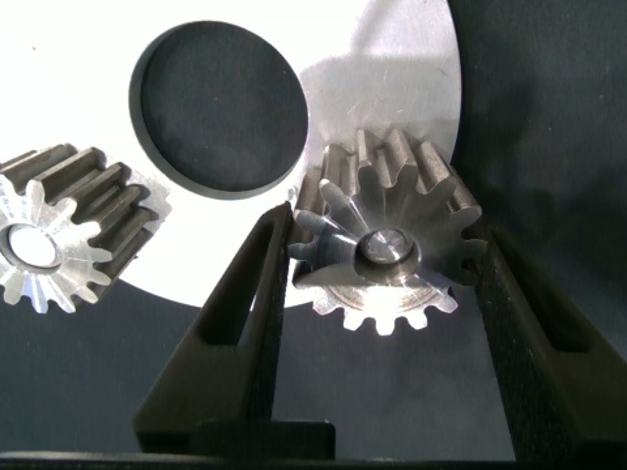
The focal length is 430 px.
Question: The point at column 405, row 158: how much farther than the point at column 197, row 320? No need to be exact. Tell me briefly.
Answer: About 0.02 m further away.

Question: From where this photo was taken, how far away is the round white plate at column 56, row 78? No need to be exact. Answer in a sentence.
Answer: It's about 0.12 m away.

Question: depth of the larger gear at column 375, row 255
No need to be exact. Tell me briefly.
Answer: 0.11 m from the camera.

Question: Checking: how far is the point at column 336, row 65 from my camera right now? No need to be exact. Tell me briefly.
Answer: 0.12 m.

